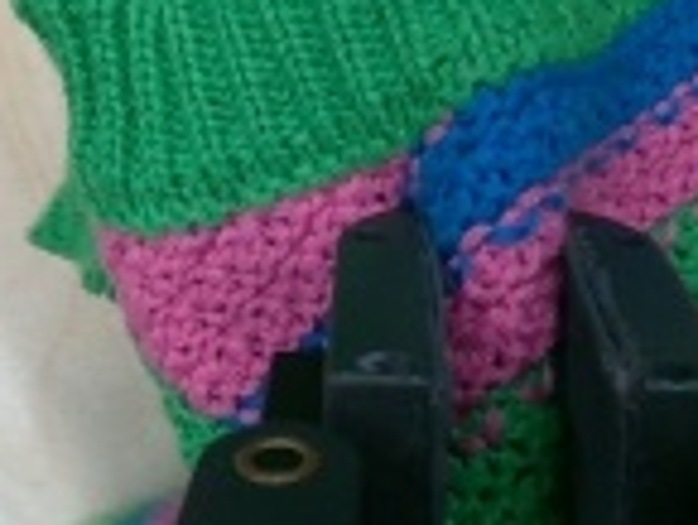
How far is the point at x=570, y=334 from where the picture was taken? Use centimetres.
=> It's 8.9 cm away.
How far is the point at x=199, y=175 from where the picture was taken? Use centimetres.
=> It's 9.7 cm away.
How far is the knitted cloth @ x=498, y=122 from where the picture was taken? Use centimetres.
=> It's 9.3 cm away.
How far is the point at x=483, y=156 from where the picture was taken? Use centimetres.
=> It's 9.2 cm away.
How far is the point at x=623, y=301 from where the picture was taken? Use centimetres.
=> It's 8.1 cm away.
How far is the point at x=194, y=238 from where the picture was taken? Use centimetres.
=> It's 9.9 cm away.
